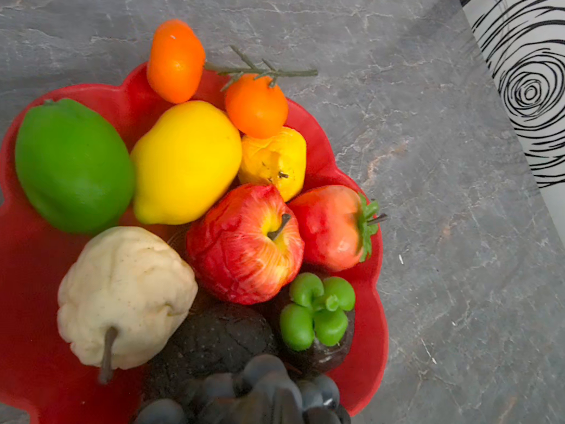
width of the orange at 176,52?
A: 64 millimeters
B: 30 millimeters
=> B
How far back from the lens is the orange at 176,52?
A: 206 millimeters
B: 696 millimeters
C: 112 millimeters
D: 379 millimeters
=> A
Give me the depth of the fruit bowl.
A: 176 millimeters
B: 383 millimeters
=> A
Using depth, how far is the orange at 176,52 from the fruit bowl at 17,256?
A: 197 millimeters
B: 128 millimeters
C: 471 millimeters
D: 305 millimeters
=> B
